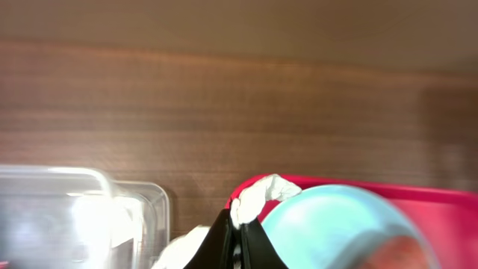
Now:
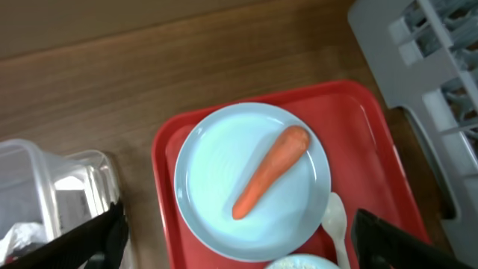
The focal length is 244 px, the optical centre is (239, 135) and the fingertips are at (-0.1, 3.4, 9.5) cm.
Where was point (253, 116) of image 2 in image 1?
[354, 204]
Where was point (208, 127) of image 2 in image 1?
[297, 201]
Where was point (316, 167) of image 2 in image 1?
out of view
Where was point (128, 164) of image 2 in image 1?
[189, 211]
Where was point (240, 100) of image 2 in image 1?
[344, 179]
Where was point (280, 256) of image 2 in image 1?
out of view
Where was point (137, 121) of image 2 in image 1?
[213, 163]
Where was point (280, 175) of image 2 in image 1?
out of view
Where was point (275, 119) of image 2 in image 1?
[381, 216]
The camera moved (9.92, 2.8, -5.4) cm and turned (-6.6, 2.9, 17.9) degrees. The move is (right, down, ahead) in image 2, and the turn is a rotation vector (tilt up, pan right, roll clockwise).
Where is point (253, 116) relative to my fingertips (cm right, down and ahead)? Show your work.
Match in image 1: (354, 204)
Lens distortion: small
Without the rotation = (354, 204) rotated by (6.6, -2.9, -17.9) degrees = (348, 139)
Disparity in x = 348 - 253 = 95 px
Pixels from centre = 348 - 239 = 109 px
Depth = (focal length * move right - pixels from centre * move ahead) / disparity = (244 * 9.92 - 109 * (-5.4)) / 95 = (2420.48 - (-588.6)) / 95 = 3009.08 / 95 = 31.7 cm
Right of the camera = (x - centre x) * depth / focal length = (253 - 239) * 31.7 / 244 = 1.8 cm
Down from the camera = (y - centre y) * depth / focal length = (116 - 135) * 31.7 / 244 = -2.5 cm
Offset = (right, down, depth) - fingertips = (1.8, -2.5, 31.7) - (-0.1, 3.4, 9.5) = (1.9, -5.9, 22.2) cm
Between the fingers? no
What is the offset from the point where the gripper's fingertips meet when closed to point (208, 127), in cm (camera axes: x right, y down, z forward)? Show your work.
Match in image 1: (297, 201)
Lens distortion: small
Without the rotation = (297, 201) rotated by (6.6, -2.9, -17.9) degrees = (296, 153)
Disparity in x = 296 - 208 = 88 px
Pixels from centre = 296 - 239 = 57 px
Depth = (focal length * move right - pixels from centre * move ahead) / disparity = (244 * 9.92 - 57 * (-5.4)) / 88 = (2420.48 - (-307.8)) / 88 = 2728.28 / 88 = 31.0 cm
Right of the camera = (x - centre x) * depth / focal length = (208 - 239) * 31.0 / 244 = -3.9 cm
Down from the camera = (y - centre y) * depth / focal length = (127 - 135) * 31.0 / 244 = -1.0 cm
Offset = (right, down, depth) - fingertips = (-3.9, -1.0, 31.0) - (-0.1, 3.4, 9.5) = (-3.8, -4.4, 21.5) cm
Between the fingers? no
